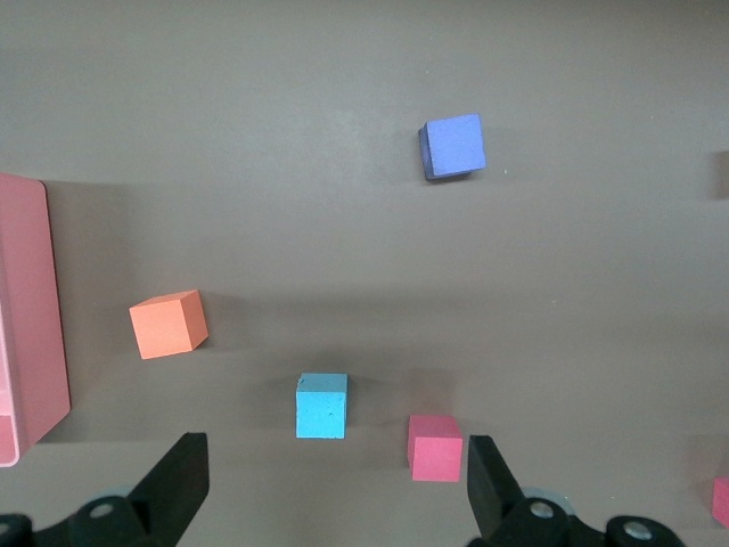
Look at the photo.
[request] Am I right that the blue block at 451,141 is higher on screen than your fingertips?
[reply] Yes
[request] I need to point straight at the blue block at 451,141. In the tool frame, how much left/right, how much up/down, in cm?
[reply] Right by 10.0cm, up by 18.2cm
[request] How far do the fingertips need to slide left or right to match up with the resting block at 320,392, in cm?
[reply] Left by 4.5cm
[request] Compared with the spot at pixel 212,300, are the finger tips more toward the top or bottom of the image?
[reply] Bottom
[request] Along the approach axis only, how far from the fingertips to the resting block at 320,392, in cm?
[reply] ~34.1cm
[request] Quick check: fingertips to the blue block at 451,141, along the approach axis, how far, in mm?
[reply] ~332mm
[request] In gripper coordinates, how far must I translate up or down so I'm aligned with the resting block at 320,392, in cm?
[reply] Down by 10.0cm
